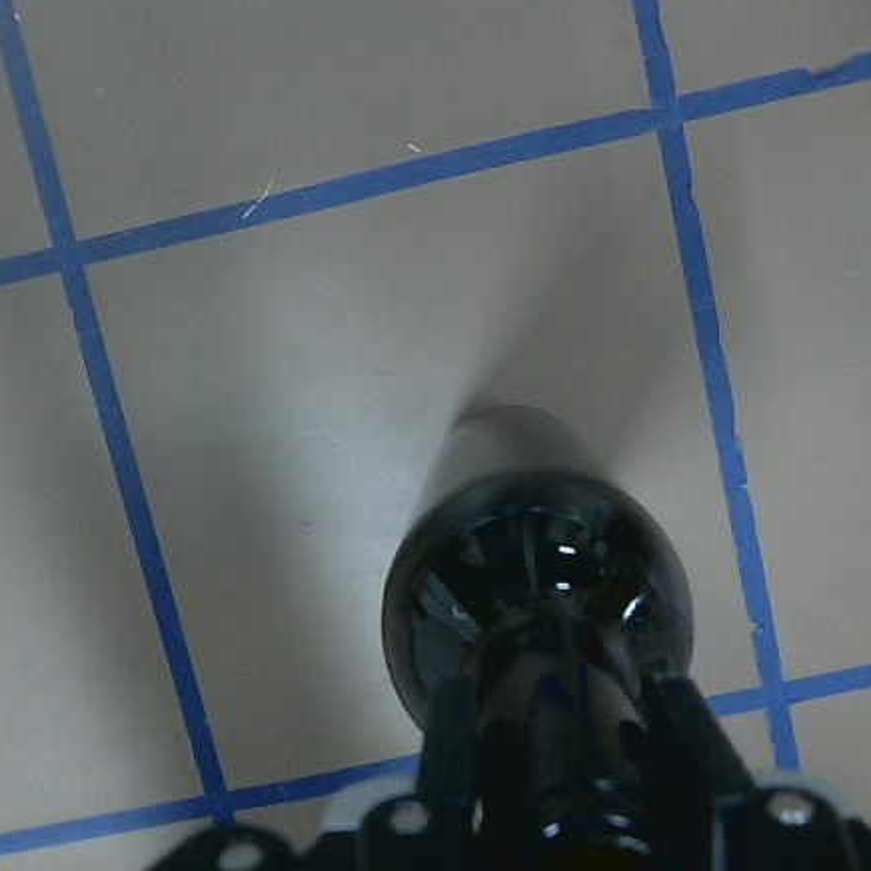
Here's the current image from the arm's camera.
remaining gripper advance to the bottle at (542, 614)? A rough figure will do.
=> Around 0.04 m to go.
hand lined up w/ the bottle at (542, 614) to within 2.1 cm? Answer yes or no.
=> Yes.
